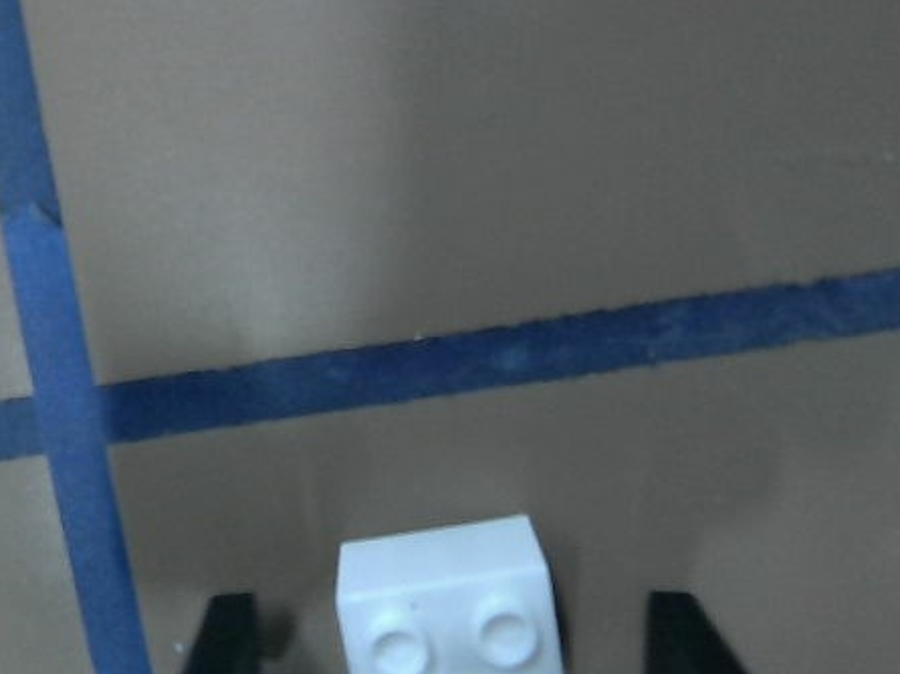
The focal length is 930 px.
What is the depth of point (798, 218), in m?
0.155
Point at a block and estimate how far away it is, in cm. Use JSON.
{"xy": [446, 612], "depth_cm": 14.7}
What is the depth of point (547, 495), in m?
0.162
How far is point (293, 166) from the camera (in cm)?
15.4
